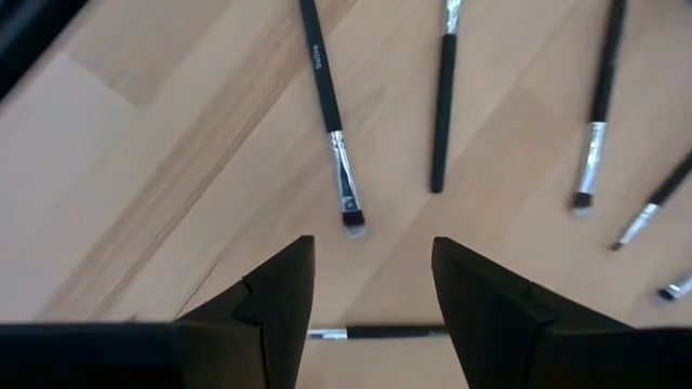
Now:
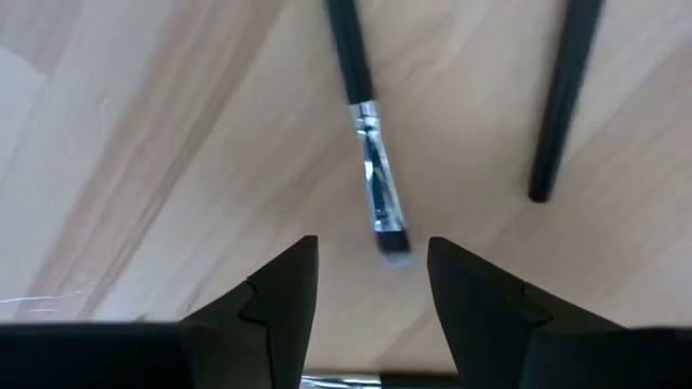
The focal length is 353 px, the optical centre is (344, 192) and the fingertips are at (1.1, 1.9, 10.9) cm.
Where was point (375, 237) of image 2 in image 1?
[341, 216]
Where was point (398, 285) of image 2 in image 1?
[357, 251]
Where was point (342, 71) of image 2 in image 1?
[323, 114]
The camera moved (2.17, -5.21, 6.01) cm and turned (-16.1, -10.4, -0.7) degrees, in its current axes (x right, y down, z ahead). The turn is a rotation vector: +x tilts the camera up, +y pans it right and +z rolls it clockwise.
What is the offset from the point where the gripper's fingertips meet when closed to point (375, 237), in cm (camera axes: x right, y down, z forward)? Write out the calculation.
In image 1: (341, 216)
Lens distortion: small
Corrected for the turn = (341, 216) rotated by (16.1, 10.4, 0.7) degrees = (407, 115)
Shift in y = 115 - 237 = -122 px
Pixels from centre = 115 - 192 = -77 px
Depth = (focal length · move down - pixels from centre · move ahead) / shift = (353 · (-5.21) - (-77) · 6.01) / (-122) = (-1839.13 - (-462.77)) / (-122) = -1376.36 / (-122) = 11.3 cm
Right of the camera = (x - centre x) · depth / focal length = (375 - 344) · 11.3 / 353 = 1.0 cm
Down from the camera = (y - centre y) · depth / focal length = (237 - 192) · 11.3 / 353 = 1.4 cm
Offset = (right, down, depth) - fingertips = (1.0, 1.4, 11.3) - (1.1, 1.9, 10.9) = (-0.1, -0.5, 0.4) cm
Between the fingers? maybe
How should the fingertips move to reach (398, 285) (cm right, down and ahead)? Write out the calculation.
In image 1: (357, 251)
Lens distortion: small
Corrected for the turn = (357, 251) rotated by (16.1, 10.4, 0.7) degrees = (422, 152)
Shift in y = 152 - 285 = -133 px
Pixels from centre = 152 - 192 = -40 px
Depth = (focal length · move down - pixels from centre · move ahead) / shift = (353 · (-5.21) - (-40) · 6.01) / (-133) = (-1839.13 - (-240.4)) / (-133) = -1598.73 / (-133) = 12.0 cm
Right of the camera = (x - centre x) · depth / focal length = (398 - 344) · 12.0 / 353 = 1.8 cm
Down from the camera = (y - centre y) · depth / focal length = (285 - 192) · 12.0 / 353 = 3.2 cm
Offset = (right, down, depth) - fingertips = (1.8, 3.2, 12.0) - (1.1, 1.9, 10.9) = (0.7, 1.3, 1.1) cm
Between the fingers? maybe
